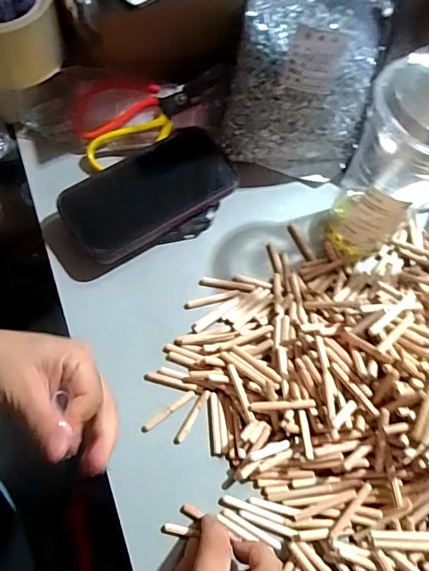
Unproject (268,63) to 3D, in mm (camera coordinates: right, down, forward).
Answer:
(43, -180, 407)

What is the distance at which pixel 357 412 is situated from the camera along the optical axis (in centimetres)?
34.1

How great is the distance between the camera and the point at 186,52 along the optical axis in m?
0.46

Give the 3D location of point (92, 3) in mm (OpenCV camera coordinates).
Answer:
(-109, -239, 417)

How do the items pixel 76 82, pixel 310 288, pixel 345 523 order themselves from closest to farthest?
1. pixel 345 523
2. pixel 310 288
3. pixel 76 82

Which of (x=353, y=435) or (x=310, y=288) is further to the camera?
(x=310, y=288)

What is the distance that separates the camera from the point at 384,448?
336mm

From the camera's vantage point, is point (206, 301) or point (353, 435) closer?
point (353, 435)

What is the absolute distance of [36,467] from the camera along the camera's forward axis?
53.0 cm

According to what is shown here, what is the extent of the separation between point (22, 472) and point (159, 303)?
305mm

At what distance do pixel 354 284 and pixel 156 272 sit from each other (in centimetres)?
18.0

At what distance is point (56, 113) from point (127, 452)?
13.40 inches

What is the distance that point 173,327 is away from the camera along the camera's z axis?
402 mm

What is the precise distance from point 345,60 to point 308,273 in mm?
175

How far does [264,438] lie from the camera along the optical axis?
0.35 metres

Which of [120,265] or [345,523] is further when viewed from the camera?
[120,265]

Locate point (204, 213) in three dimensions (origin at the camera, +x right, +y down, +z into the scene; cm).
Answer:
(-1.2, -6.2, 43.7)

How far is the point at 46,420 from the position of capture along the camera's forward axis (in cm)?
27.6

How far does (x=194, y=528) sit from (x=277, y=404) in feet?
0.37

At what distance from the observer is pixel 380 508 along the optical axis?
33.3 centimetres

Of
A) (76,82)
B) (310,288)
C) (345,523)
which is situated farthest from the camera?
(76,82)

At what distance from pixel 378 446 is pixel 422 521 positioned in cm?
6.4

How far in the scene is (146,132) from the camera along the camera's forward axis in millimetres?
464
